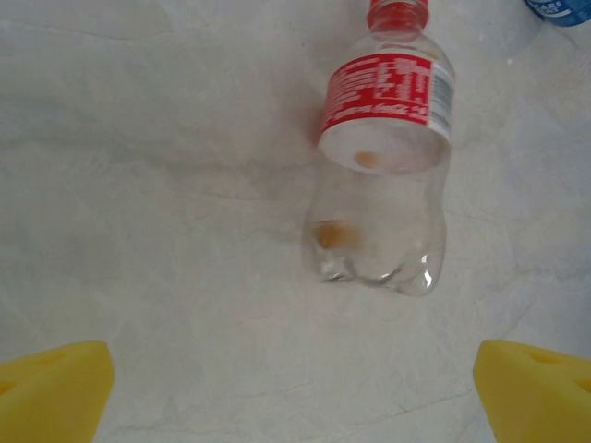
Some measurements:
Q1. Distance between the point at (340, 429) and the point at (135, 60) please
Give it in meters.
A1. 0.20

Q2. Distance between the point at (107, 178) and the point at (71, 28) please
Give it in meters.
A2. 0.06

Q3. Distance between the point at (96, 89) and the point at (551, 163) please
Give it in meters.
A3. 0.37

